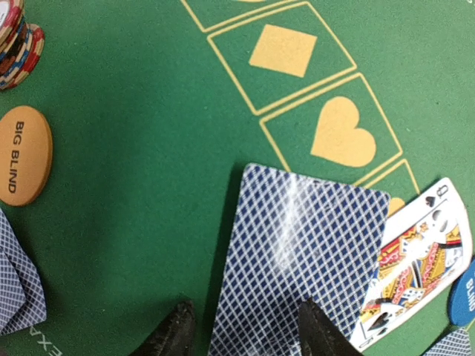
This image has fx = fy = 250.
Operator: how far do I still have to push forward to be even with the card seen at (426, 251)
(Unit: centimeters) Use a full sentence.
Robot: Along the gripper's pointing direction, the card seen at (426, 251) lies ahead of the fingertips by 1.2cm.
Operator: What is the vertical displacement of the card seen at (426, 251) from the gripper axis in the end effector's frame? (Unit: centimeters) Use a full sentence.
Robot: Seen from the wrist camera, the card seen at (426, 251) sits off the gripper axis vertically, at 1.7cm up.
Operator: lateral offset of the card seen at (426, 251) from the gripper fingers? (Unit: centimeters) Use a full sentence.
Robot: The left/right displacement of the card seen at (426, 251) relative to the tool tip is 8.7cm to the right.
